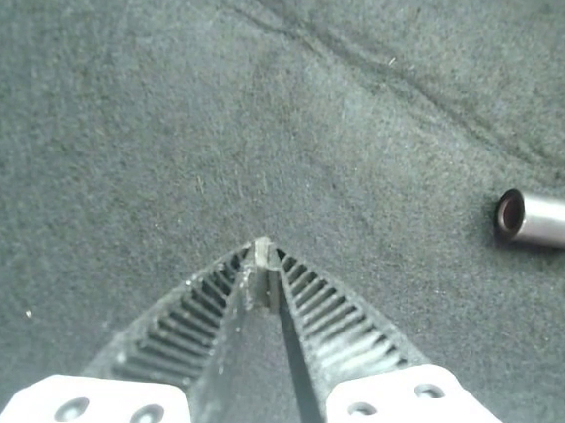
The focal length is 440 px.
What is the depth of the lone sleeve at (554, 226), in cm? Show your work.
Real size ≈ 1.6 cm
Edge pixels: (552, 247), (559, 198)
Apparent size = √((559 − 552)² + (247 − 198)²) = 49 px
Depth = focal length × real size / apparent size = 440 × 1.6 / 49 = 14.4 cm
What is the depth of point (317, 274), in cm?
11.0
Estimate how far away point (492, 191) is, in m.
0.157
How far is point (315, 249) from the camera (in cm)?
14.6
